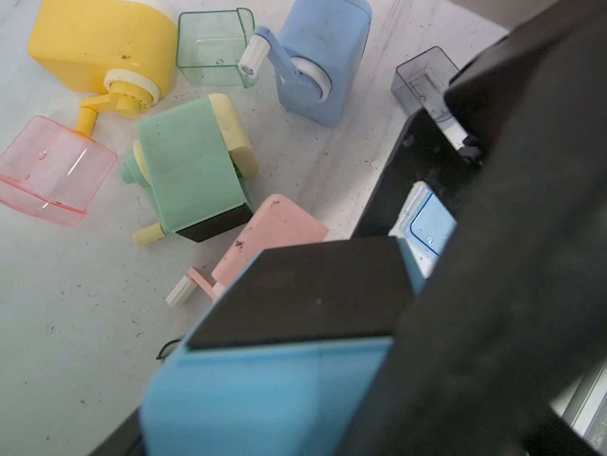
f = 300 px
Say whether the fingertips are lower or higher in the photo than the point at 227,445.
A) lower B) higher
B) higher

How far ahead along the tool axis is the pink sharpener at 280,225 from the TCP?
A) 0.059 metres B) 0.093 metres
B) 0.093 metres

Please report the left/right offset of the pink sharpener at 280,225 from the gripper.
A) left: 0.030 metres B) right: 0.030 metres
A) left: 0.030 metres

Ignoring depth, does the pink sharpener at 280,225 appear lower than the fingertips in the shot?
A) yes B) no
B) no

